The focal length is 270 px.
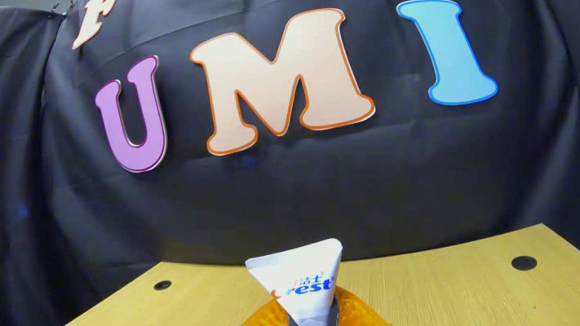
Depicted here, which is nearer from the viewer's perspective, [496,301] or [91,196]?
[496,301]

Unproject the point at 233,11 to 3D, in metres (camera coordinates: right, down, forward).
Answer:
(-0.142, -0.407, 0.518)

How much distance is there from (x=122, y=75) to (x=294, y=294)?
717mm

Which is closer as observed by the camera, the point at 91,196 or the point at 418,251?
the point at 418,251

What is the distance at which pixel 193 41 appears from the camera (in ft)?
1.77

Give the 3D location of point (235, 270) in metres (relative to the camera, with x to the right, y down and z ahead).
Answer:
(-0.142, 0.303, 0.596)

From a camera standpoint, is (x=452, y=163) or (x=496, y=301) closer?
(x=496, y=301)

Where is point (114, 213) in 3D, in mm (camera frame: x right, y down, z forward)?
(-540, 164, 658)

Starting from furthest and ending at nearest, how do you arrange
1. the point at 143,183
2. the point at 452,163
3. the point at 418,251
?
the point at 143,183
the point at 418,251
the point at 452,163

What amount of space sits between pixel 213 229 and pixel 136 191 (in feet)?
0.84

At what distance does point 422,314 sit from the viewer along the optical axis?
0.962 feet

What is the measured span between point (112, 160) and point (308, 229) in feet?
1.92

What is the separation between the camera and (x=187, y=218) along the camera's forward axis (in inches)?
24.81

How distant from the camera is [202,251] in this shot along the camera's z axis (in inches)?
25.39

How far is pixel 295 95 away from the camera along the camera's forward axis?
52.1 cm

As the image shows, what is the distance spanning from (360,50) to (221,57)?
30.2 centimetres

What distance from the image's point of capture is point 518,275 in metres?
0.30

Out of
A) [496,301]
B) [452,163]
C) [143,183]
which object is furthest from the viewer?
[143,183]

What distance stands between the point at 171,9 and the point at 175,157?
1.482 ft

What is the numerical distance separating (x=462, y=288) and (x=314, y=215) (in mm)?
356

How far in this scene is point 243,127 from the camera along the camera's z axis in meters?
0.55

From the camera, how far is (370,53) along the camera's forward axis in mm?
494

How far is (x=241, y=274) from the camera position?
22.64 inches
